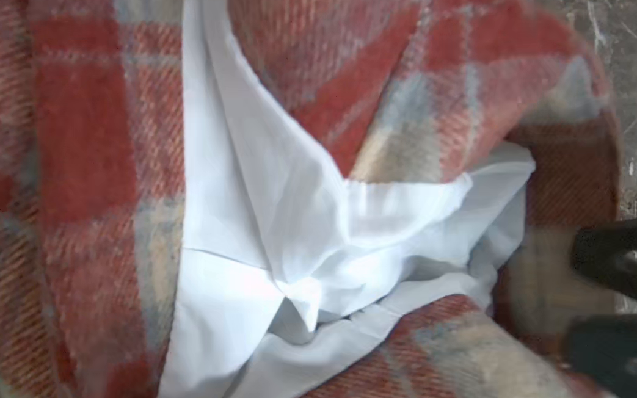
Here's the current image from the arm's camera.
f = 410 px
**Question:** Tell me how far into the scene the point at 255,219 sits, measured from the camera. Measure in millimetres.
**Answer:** 119 millimetres.

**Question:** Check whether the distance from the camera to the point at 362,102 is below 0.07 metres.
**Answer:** No.

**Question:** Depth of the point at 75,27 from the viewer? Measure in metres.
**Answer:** 0.094 metres.

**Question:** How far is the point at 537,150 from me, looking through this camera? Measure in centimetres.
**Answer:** 19.2 centimetres.

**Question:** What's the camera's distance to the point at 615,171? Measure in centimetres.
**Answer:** 18.6 centimetres.

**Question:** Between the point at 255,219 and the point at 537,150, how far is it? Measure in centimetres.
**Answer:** 12.7 centimetres.

